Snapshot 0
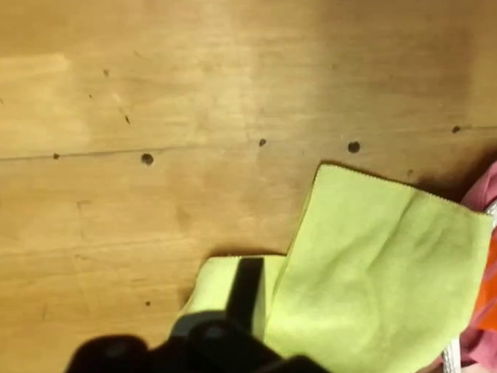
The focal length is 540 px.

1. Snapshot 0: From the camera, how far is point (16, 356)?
52.1 centimeters
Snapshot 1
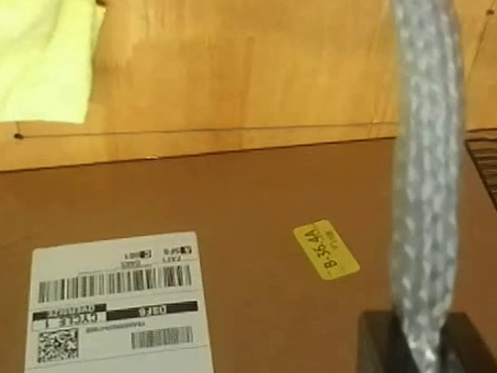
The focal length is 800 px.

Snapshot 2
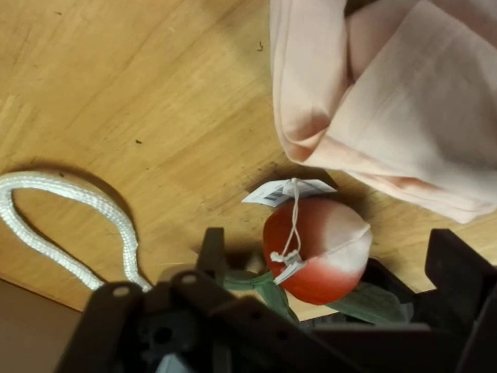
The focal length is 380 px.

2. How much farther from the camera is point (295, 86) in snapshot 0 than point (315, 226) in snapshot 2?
15.0 centimeters
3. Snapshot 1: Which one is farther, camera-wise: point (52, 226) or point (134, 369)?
Point (52, 226)
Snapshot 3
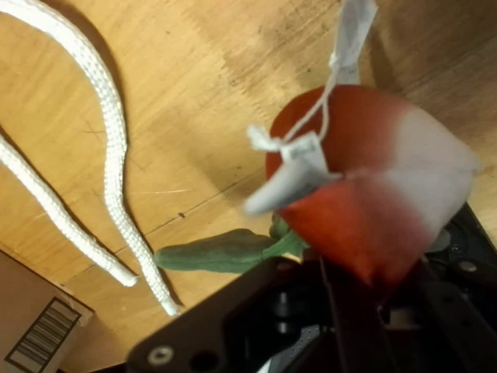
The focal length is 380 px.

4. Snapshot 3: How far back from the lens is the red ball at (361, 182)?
10.2 centimeters
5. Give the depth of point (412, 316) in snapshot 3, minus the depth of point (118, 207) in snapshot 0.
-34.9 centimeters
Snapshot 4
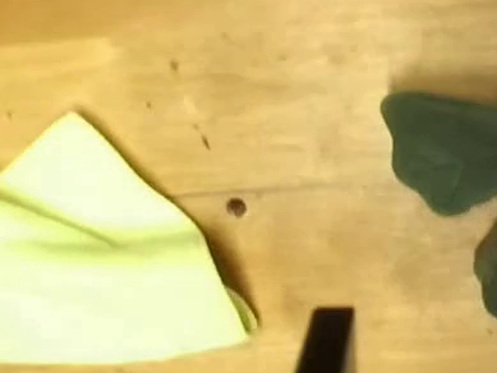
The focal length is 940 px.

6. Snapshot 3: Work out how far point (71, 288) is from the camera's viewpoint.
45.3 centimeters
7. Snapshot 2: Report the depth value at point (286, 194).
29.0 centimeters
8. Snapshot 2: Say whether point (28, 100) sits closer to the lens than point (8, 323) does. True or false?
True
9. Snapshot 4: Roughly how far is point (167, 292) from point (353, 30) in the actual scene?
14.3 centimeters
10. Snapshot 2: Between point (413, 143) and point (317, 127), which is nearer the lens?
Point (413, 143)
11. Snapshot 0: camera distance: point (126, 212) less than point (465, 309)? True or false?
False
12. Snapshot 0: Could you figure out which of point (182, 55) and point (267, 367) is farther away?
Point (182, 55)
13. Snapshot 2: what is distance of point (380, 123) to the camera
16.9 centimeters
